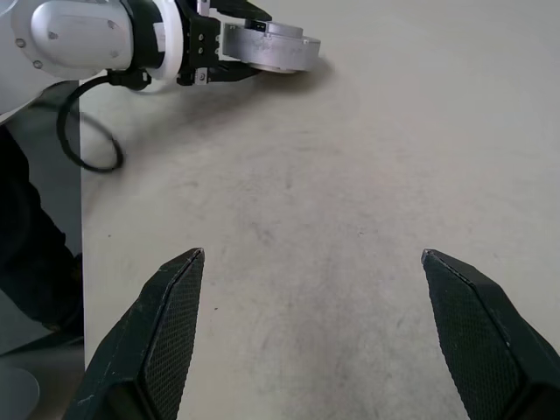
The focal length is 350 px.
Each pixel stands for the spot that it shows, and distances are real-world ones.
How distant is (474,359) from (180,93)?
0.306 metres

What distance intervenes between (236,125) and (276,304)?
6.13 inches

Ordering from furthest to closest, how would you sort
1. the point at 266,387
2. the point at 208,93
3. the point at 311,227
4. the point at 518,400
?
the point at 208,93 > the point at 311,227 > the point at 266,387 > the point at 518,400

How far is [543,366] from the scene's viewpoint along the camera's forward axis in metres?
0.061

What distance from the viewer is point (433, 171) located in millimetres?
224

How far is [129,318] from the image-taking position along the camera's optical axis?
0.234 ft

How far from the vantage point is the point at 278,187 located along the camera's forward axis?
9.25 inches

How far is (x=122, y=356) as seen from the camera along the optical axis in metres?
0.062

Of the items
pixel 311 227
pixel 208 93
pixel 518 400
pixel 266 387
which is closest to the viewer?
pixel 518 400

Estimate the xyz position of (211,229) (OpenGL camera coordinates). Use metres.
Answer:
(-0.041, -0.013, -0.220)

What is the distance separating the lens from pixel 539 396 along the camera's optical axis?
2.38 inches

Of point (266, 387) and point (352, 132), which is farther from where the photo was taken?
point (352, 132)

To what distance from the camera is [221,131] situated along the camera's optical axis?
279 mm

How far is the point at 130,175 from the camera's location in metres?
0.262

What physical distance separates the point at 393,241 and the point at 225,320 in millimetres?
104

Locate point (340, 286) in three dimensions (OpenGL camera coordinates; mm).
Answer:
(35, -42, -188)

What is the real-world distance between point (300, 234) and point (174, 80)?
0.686 ft

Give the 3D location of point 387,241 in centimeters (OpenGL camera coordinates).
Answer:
(6.4, -1.8, -19.9)

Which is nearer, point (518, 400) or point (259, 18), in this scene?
point (518, 400)

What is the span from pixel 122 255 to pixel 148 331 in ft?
0.546

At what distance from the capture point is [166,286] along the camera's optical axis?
0.079m

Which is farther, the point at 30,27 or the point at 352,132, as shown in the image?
the point at 352,132

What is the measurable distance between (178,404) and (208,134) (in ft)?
0.756
